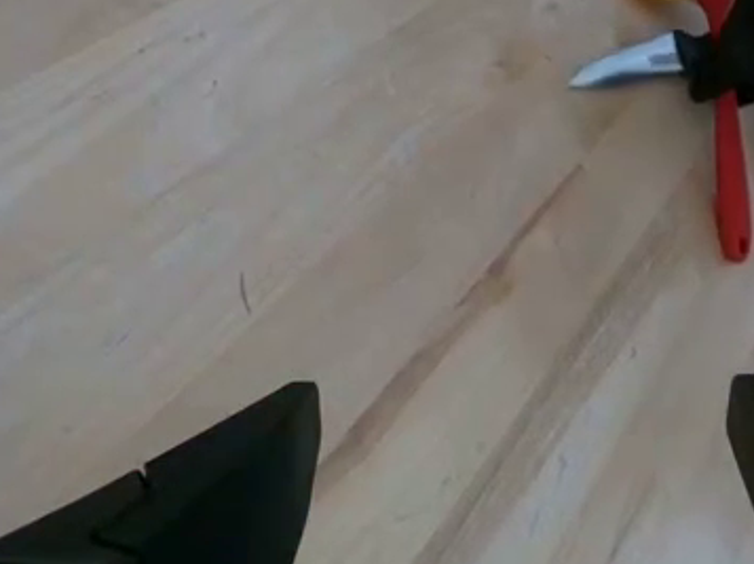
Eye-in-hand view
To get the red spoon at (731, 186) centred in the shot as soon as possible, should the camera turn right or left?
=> Right
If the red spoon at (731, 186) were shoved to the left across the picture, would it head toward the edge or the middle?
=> The middle
